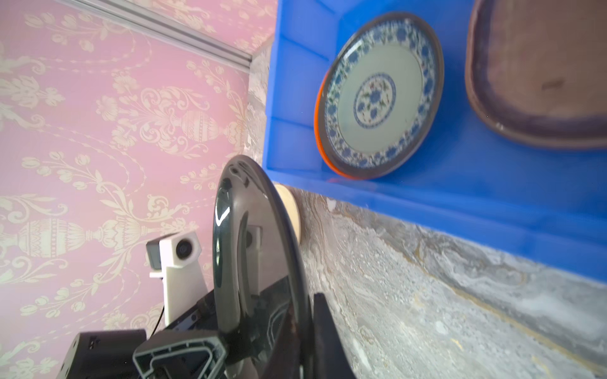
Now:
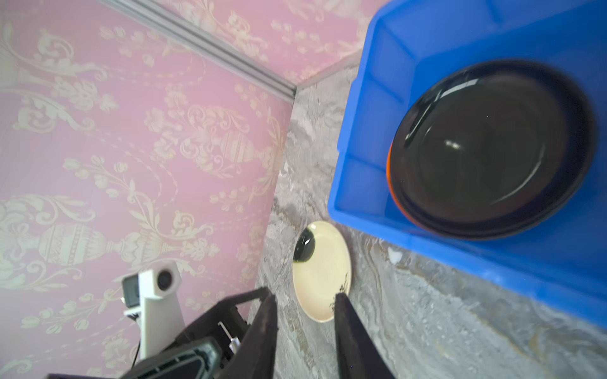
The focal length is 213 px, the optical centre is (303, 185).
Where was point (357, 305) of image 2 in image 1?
[308, 251]
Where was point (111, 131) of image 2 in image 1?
[64, 125]
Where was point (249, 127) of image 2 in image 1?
[209, 104]
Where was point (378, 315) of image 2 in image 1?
[322, 256]
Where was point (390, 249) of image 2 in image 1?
[328, 199]
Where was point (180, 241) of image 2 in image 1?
[157, 223]
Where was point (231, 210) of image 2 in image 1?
[204, 188]
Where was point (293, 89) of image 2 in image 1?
[249, 59]
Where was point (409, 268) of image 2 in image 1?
[341, 212]
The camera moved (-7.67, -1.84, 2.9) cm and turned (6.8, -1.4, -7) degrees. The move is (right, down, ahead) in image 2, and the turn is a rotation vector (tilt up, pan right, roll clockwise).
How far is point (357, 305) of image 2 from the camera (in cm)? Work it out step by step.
Match in image 1: (308, 251)
Lens distortion: small, but non-square pixels can throw off triangulation
Depth: about 31.1 cm
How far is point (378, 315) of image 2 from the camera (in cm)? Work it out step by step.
Match in image 1: (322, 256)
Lens distortion: small, but non-square pixels can throw off triangulation
Depth: about 28.2 cm
